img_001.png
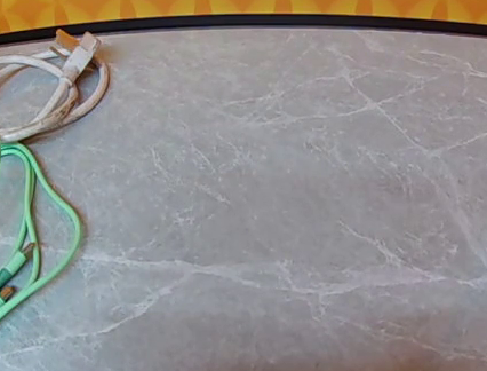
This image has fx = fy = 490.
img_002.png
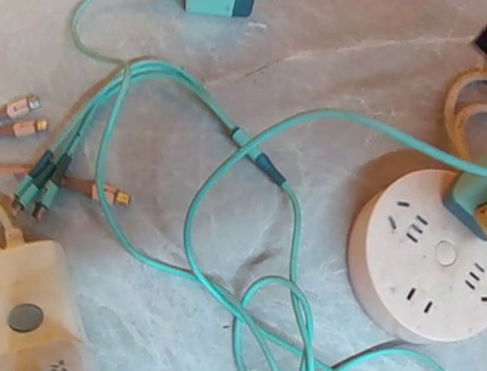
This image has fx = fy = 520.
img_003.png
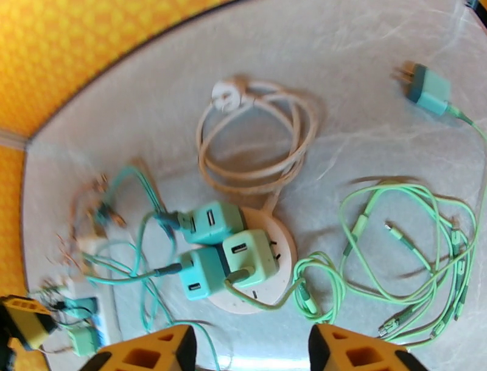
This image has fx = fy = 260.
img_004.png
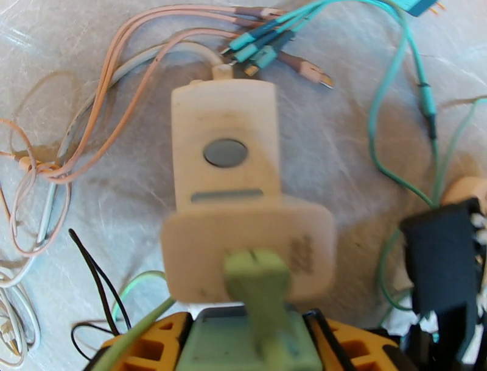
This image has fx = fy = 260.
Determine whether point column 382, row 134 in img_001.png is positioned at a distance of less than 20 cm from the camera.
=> No.
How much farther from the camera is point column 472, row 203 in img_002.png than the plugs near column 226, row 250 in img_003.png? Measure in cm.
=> 7.6 cm.
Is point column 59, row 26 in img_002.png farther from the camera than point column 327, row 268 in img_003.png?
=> Yes.
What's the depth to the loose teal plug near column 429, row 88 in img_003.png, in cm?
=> 18.6 cm.
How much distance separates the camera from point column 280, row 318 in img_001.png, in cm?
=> 20.9 cm.
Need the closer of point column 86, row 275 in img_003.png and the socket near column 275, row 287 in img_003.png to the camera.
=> The socket near column 275, row 287 in img_003.png.
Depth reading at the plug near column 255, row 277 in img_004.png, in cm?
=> 7.1 cm.
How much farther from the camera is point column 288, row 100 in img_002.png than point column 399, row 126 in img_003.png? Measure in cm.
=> 10.0 cm.
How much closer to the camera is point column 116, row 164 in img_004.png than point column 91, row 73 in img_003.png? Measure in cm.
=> 26.8 cm.
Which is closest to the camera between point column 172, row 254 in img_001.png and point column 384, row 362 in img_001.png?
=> Point column 384, row 362 in img_001.png.
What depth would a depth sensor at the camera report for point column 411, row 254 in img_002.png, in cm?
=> 26.8 cm.
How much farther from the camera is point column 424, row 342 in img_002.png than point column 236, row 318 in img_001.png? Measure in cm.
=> 5.6 cm.
